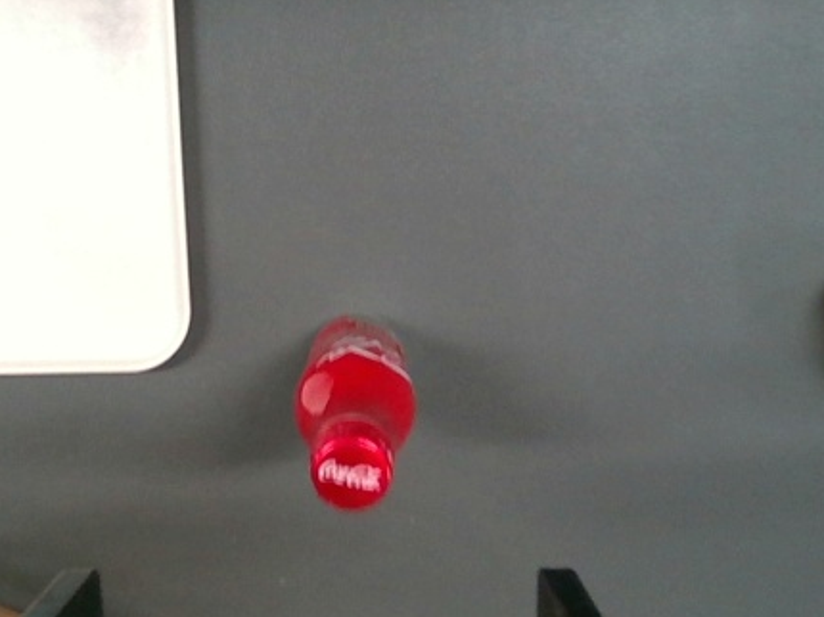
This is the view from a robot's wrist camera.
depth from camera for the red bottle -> 276 mm or so.
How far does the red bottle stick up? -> Its top is 183 mm up.
